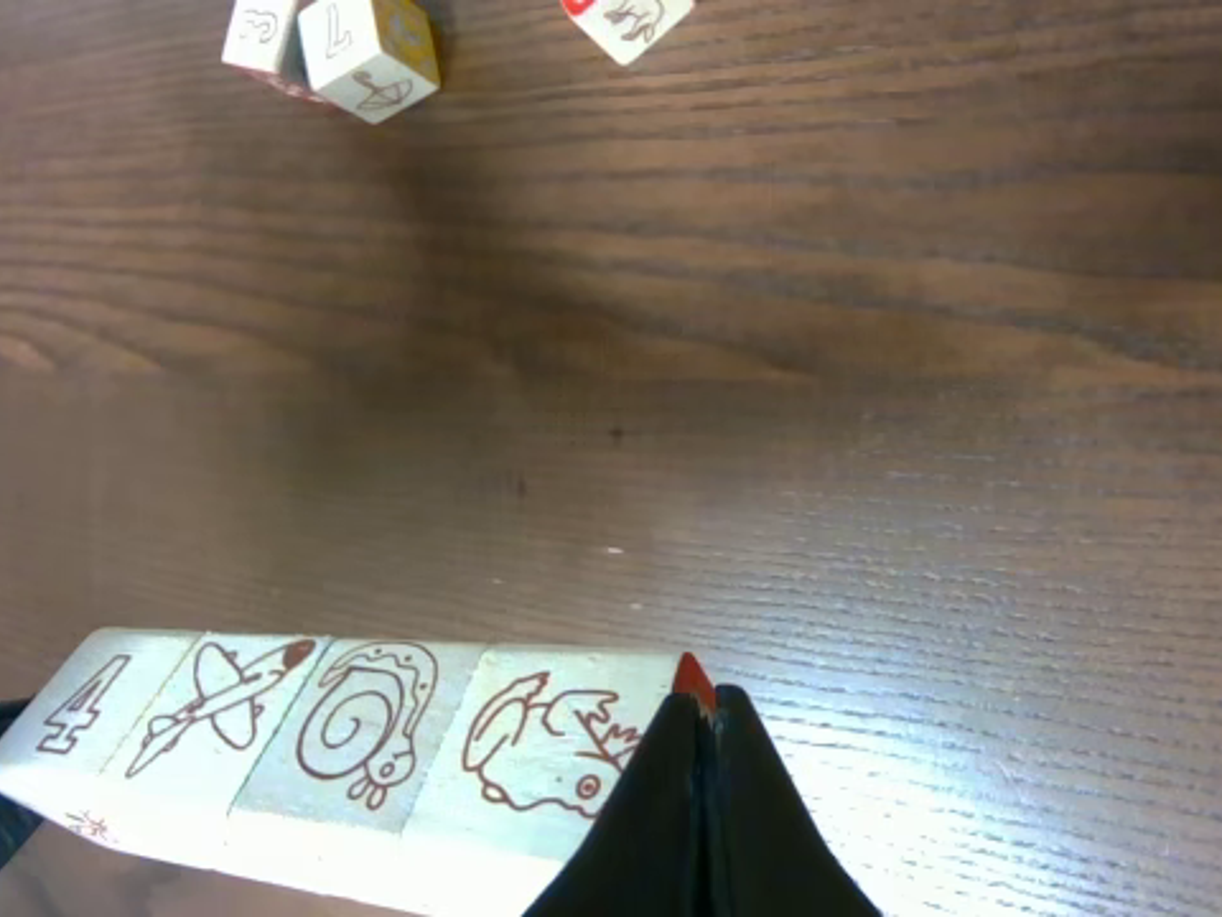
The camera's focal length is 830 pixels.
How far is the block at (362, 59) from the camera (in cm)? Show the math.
Physical size ≈ 4.1 cm
Edge pixels: (306, 69), (434, 47)
Size in pixels = sqrt((434 - 306)^2 + (69 - 47)^2) = 130 px
Depth = focal length * physical size / size in pixels = 830 * 4.1 / 130 = 26.2 cm
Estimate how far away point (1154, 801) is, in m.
0.189
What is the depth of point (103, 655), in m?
0.145
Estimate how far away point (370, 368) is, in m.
0.288
